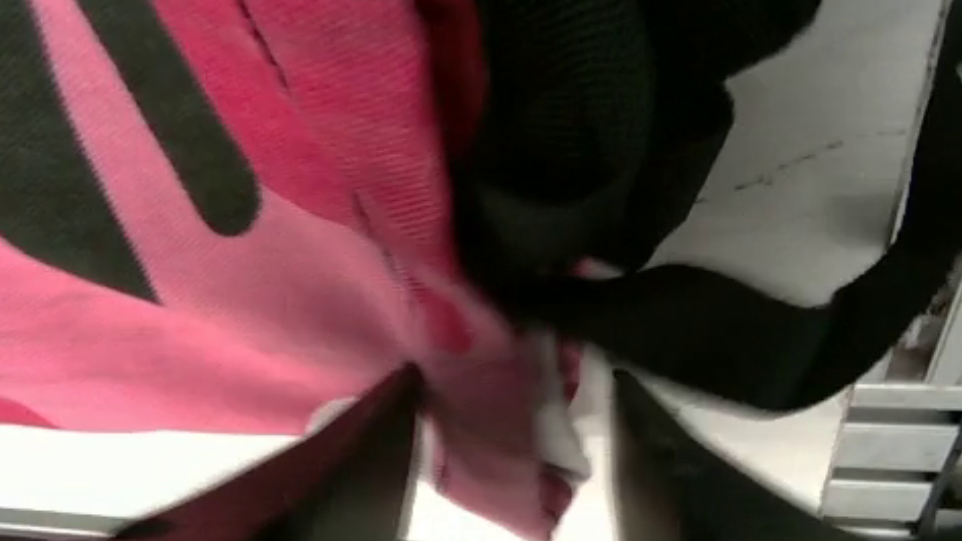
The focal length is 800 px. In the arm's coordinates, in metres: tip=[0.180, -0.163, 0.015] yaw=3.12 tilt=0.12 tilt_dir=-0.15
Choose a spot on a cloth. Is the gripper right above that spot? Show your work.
Cloth: pixel (497, 440)
Spot straight below the gripper: (514, 387)
Offset right in the picture: about -0.001 m
Offset up in the picture: about 0.006 m (measured parallel to the ground, though from here the point appears below the landing spot)
Picture right, in the arm's axes = (cos(yaw), sin(yaw)) = (cos(3.12), sin(3.12)) = (-1.000, 0.022)
Picture up, in the arm's axes = (-sin(yaw), cos(yaw)) = (-0.022, -1.000)
Move = offset right * picture right + offset up * picture up = -0.001 * (-1.000, 0.022) + 0.006 * (-0.022, -1.000) = (0.001, -0.006) m
Target = tip + move = (0.180, -0.163) + (0.001, -0.006) = (0.181, -0.169) m
Length of the move = sqrt(0.001^2 + (-0.006)^2) = 0.006 m
Lined up (within 0.02 m)? 0.006 < 0.02, so yes
